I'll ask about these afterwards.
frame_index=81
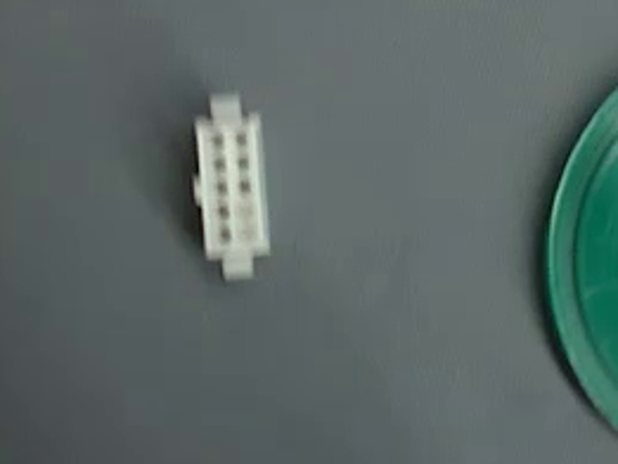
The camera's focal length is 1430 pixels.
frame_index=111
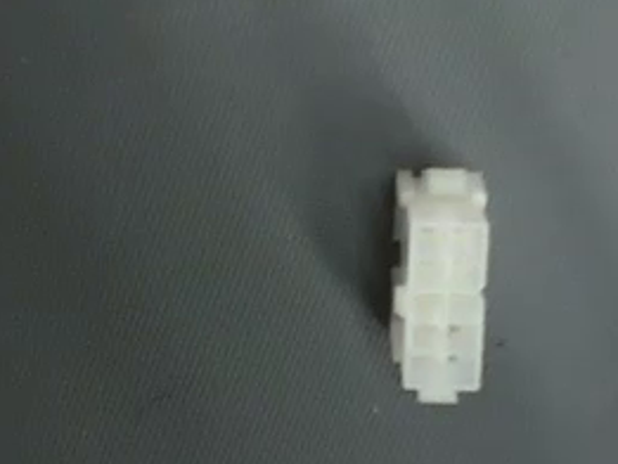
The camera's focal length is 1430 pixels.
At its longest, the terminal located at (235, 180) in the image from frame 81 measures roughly three centimetres.
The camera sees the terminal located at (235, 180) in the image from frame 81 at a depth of twenty-four centimetres.
